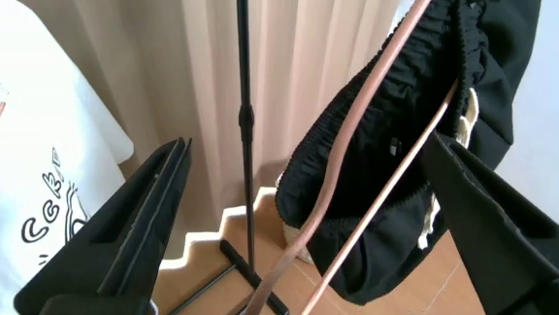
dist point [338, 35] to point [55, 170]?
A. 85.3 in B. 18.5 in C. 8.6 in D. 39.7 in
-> D
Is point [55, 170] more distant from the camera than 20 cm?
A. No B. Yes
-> B
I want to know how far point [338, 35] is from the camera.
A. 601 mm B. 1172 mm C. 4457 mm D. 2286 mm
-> B
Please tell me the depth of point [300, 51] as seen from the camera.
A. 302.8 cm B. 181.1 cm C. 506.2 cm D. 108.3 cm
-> D
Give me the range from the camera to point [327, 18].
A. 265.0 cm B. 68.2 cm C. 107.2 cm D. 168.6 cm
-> C
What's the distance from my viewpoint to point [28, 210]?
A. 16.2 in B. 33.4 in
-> A
